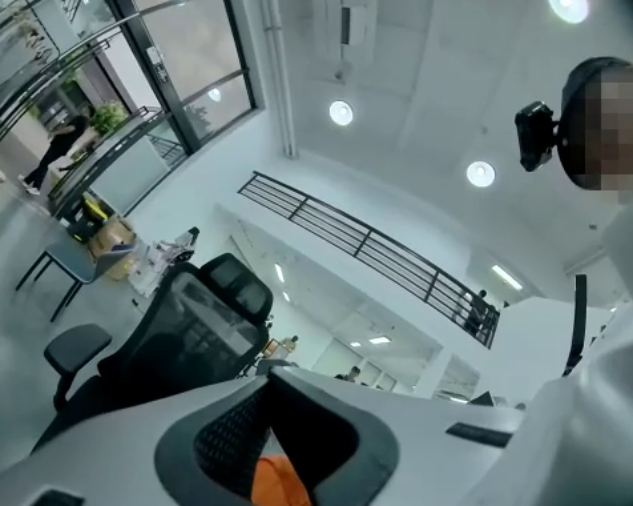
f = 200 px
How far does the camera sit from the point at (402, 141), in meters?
4.298 meters.
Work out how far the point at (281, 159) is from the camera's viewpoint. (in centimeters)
512.4 centimeters.
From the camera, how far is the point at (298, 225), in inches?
157.2 inches.
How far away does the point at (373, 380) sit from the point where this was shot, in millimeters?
7121 millimeters.
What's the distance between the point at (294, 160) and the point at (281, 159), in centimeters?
36.5 centimeters.
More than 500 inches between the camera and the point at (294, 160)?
No.
